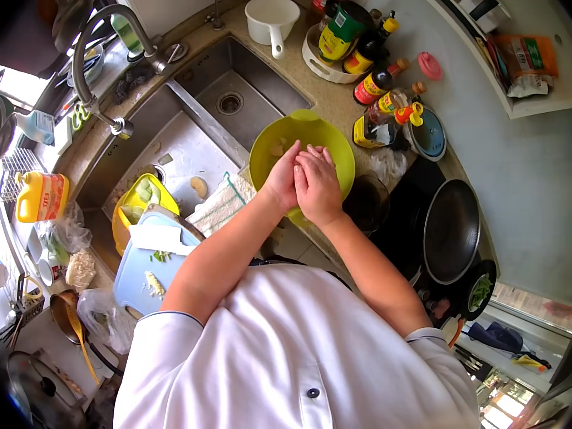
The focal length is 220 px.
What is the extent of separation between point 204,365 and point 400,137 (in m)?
0.707

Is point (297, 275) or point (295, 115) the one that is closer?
point (297, 275)

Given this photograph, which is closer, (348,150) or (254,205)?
(254,205)

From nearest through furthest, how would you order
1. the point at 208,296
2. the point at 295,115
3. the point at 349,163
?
the point at 208,296, the point at 295,115, the point at 349,163

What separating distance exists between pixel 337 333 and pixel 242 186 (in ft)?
1.354

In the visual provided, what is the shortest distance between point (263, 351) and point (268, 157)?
427mm

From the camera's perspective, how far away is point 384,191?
0.552m

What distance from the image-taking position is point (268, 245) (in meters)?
1.288

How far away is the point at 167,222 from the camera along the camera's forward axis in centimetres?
51.0

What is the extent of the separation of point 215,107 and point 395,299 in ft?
2.675

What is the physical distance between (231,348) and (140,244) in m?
0.444

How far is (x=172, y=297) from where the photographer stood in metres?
0.281

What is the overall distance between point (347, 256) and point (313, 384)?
0.822ft

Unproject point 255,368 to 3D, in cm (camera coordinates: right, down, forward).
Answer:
(-3.3, 15.7, 18.3)

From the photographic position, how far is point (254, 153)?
0.463m

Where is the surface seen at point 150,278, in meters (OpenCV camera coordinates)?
(-0.372, 0.175, 0.500)

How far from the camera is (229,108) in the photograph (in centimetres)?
79.5

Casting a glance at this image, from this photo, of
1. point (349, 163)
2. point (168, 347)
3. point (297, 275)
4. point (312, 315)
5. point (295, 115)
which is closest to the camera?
point (168, 347)

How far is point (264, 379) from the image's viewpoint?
17.1 cm

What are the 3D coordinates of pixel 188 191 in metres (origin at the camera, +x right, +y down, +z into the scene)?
(-0.357, -0.084, 0.744)

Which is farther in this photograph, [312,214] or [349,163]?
[349,163]

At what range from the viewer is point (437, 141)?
555 millimetres

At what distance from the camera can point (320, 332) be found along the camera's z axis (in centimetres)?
25.0
